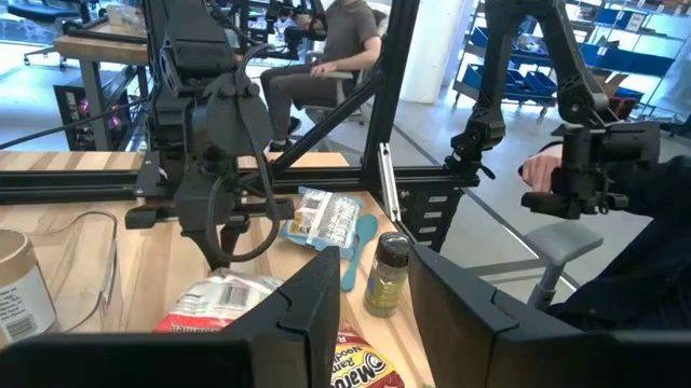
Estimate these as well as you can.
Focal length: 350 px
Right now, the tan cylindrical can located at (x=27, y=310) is 37.7 cm from the gripper tips.
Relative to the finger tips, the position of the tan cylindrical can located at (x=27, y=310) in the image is lower.
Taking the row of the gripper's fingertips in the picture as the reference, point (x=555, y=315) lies below it.
